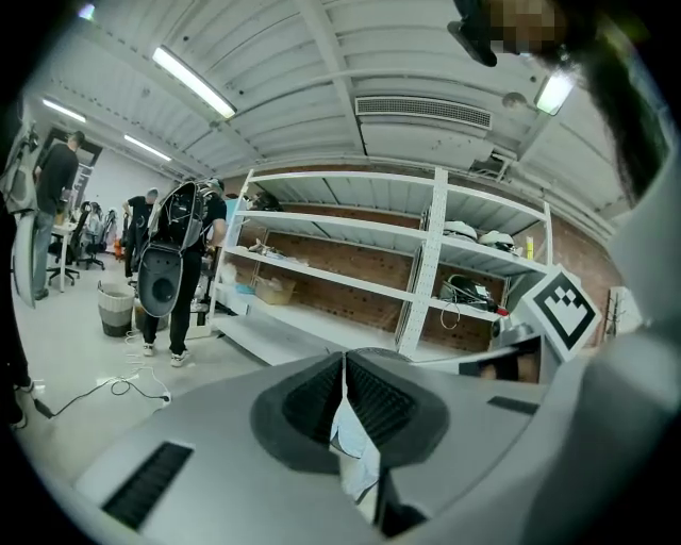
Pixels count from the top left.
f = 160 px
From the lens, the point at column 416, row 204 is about 140 centimetres away.
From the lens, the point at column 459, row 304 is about 90 centimetres away.
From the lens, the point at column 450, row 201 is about 111 centimetres away.
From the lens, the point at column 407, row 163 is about 157 centimetres away.
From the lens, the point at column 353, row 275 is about 180 centimetres away.
